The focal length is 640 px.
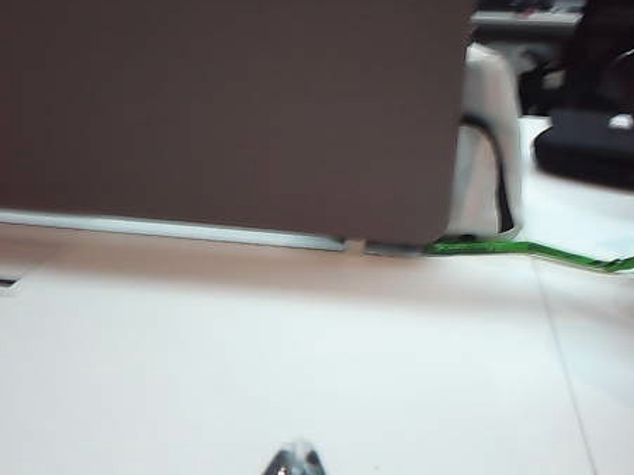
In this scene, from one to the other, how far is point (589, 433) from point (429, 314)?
0.181 m

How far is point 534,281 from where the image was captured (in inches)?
25.91

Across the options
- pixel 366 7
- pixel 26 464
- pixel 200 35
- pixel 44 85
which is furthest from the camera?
pixel 44 85

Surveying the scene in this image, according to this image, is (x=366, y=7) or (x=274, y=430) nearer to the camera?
(x=274, y=430)

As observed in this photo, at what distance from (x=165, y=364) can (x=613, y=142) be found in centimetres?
77.4

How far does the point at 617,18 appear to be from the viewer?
2.761 m

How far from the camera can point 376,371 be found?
0.521 meters

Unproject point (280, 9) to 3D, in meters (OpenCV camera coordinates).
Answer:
(-0.035, -0.216, 0.598)

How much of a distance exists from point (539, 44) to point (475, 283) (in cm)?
315.0

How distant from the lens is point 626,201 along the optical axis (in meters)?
0.875

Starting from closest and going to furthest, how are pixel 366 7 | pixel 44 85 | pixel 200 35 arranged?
pixel 366 7 → pixel 200 35 → pixel 44 85

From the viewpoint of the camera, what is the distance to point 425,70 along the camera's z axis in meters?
0.599

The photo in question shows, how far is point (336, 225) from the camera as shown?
27.19 inches

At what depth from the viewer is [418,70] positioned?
1.969ft

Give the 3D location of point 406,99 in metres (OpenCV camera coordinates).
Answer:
(0.088, -0.135, 0.614)

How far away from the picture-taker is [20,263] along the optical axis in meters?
0.685

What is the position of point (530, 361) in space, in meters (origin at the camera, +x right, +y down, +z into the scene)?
(0.179, 0.104, 0.533)

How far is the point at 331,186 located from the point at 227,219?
126 mm

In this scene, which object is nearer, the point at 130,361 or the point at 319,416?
the point at 319,416

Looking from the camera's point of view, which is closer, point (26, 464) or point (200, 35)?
point (26, 464)

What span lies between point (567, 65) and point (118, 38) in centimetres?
292.8

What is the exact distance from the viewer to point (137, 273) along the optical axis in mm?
668

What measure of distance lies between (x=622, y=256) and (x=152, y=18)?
1.867 feet
